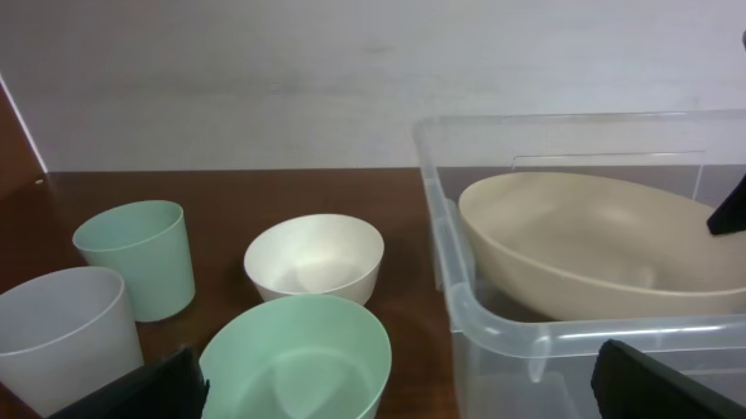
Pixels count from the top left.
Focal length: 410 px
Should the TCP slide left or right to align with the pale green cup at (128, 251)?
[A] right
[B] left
B
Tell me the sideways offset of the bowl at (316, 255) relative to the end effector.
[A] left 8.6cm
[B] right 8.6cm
A
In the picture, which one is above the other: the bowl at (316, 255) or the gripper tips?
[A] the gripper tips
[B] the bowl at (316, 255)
B
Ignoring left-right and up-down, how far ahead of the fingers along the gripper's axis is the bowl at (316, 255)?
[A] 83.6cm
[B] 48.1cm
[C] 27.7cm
C
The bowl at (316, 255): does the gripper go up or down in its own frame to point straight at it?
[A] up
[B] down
B
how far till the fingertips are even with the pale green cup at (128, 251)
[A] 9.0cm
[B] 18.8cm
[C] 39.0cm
B
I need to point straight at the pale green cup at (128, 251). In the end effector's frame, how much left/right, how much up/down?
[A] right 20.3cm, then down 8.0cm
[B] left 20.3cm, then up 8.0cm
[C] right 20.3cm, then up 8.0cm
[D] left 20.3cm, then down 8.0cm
D
